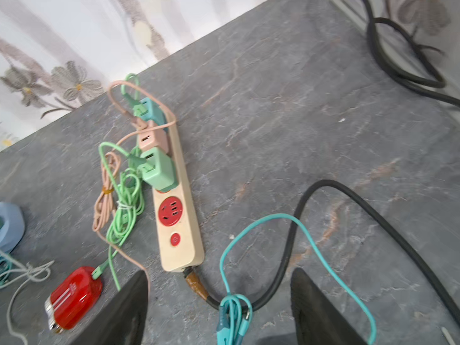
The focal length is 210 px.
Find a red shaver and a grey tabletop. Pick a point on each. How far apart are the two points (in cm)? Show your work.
Red shaver: pixel (75, 296), depth ≈ 27.4 cm
Grey tabletop: pixel (300, 128), depth ≈ 29.3 cm
Difference across the image ≈ 36.5 cm
Depth difference = 29.3 − 27.4 = 1.9 cm
Straight-line distance = √(difference across the image² + depth difference²) = √(36.5² + 1.9²) = 36.5 cm
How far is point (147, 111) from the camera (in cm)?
29.1
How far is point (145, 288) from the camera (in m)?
0.09
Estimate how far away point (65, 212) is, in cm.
38.8
